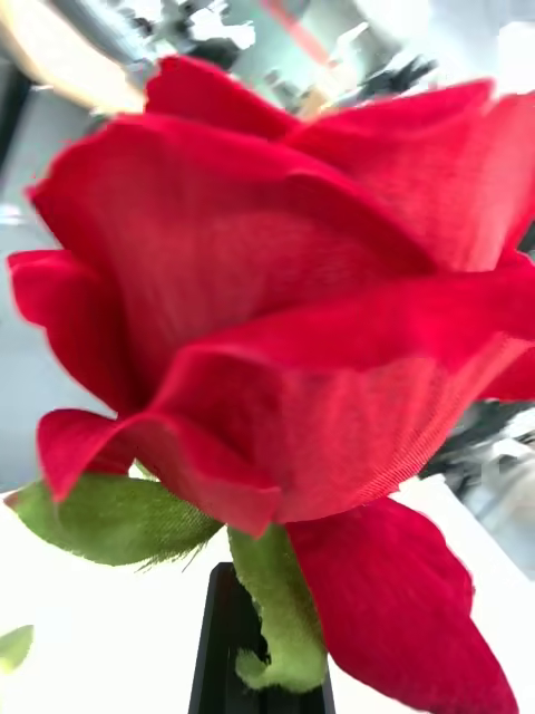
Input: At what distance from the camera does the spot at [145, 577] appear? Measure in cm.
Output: Around 46.3 cm.
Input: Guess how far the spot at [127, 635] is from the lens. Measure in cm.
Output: It's about 41.1 cm away.
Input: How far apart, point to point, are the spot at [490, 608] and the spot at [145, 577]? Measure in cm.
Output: Estimated: 60.3 cm.
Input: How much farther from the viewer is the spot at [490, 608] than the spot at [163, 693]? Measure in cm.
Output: Close to 33.2 cm.
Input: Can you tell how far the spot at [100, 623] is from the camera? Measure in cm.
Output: I'd say 40.5 cm.
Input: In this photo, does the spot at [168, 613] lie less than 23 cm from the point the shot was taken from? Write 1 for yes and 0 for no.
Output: 0
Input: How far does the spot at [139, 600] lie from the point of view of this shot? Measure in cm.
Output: It's about 44.2 cm away.
